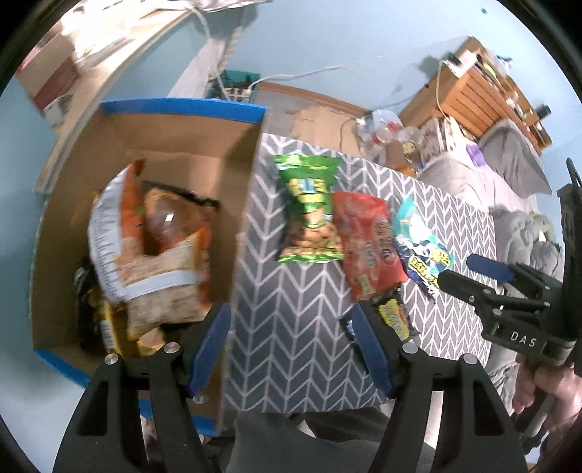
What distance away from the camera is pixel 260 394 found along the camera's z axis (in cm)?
23.2

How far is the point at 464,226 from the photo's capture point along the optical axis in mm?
360

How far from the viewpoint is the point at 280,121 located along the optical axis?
44.19 inches

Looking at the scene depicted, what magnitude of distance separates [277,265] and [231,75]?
1.293m

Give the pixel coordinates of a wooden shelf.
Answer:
(483,87)

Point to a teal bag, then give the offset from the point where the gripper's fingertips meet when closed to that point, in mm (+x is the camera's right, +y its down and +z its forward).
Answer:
(418, 243), offset (192, -36, 160)

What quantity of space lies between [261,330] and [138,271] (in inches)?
6.48

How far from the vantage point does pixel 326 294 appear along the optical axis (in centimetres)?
27.5

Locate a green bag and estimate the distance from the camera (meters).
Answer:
[309,210], 0.236 meters

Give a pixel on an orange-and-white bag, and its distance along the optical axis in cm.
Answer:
(159,277), 12.7 cm

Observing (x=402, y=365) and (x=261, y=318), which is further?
(x=261, y=318)

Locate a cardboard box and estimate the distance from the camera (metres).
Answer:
(174, 141), 0.244 metres

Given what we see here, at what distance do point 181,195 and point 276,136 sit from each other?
174mm

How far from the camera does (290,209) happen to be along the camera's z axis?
0.890ft

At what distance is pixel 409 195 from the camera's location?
33.7cm

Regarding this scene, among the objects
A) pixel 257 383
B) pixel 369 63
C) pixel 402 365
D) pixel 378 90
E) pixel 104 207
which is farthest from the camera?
pixel 378 90

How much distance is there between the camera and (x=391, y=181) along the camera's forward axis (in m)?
0.334

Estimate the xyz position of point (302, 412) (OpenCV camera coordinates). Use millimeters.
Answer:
(18, 222, 235)

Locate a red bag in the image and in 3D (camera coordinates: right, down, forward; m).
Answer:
[367, 243], at (0.100, -0.001, 0.269)

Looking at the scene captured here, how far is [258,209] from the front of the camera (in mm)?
280

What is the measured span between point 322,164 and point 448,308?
32.8cm

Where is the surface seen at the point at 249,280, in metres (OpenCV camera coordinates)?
(-0.046, 0.042, 0.260)

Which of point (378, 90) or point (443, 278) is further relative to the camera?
point (378, 90)
